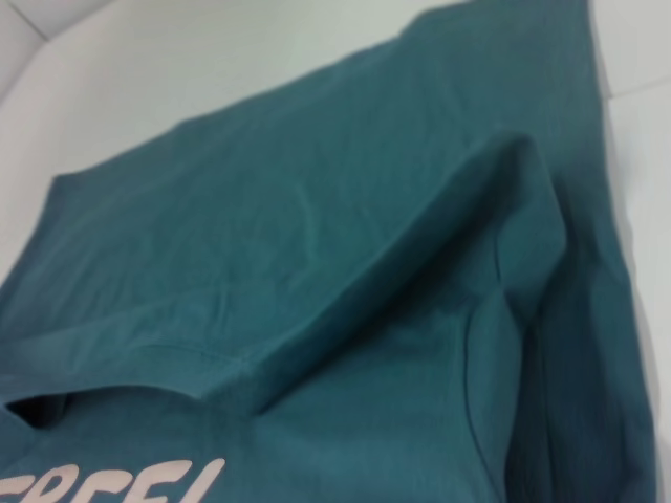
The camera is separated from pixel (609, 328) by 259 mm.
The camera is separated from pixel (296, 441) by 297 mm.
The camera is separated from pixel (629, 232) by 281 mm.
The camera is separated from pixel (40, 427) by 420 mm.
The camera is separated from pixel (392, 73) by 449 mm.
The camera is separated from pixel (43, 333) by 494 mm.
